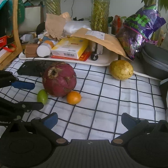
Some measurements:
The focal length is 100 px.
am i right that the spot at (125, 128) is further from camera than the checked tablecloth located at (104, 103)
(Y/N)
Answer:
N
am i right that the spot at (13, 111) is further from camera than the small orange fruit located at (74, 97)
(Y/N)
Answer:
N
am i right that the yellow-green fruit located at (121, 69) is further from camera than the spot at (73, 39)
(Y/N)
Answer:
N
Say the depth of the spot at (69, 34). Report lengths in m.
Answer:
About 0.358m.
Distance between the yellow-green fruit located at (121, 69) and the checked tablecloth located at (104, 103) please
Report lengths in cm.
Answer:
About 9.1cm apart.
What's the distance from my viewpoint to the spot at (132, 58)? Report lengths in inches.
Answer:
It's about 10.7in away.
